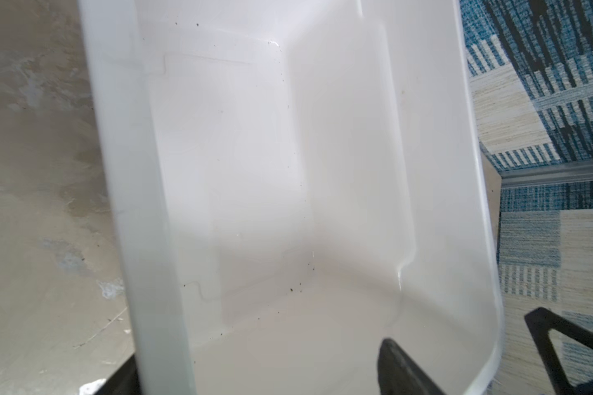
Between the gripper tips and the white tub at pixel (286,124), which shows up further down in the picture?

The gripper tips

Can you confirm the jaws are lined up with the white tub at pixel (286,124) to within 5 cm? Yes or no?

Yes

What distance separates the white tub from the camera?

30.7 cm

